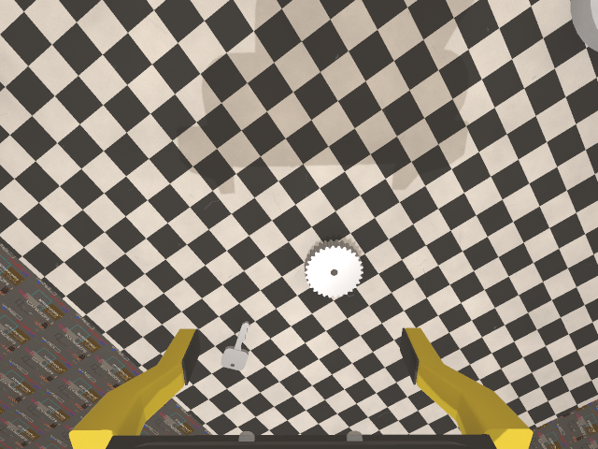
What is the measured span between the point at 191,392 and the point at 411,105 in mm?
338

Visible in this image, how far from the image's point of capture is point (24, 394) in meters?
1.35

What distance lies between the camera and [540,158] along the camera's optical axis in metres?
0.28

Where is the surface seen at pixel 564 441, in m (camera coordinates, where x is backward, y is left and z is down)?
(-1.537, -1.183, 0.963)

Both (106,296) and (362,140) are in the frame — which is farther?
(106,296)

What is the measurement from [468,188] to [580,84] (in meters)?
0.11

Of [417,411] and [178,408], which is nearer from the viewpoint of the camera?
[417,411]

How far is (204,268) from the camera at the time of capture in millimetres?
303

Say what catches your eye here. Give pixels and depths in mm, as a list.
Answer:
- key (235, 353): 331 mm
- gear (333, 268): 292 mm

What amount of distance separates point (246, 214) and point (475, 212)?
193 millimetres

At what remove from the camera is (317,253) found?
286mm

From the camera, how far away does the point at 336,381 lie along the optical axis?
352 mm

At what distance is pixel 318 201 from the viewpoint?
285 mm

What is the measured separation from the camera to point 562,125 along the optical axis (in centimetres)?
27.0

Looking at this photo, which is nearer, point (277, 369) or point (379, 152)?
point (379, 152)

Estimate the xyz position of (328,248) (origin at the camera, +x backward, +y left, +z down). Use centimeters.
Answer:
(-28.5, -2.4, 2.0)

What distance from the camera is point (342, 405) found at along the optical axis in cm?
36.4

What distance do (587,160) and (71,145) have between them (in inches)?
16.06
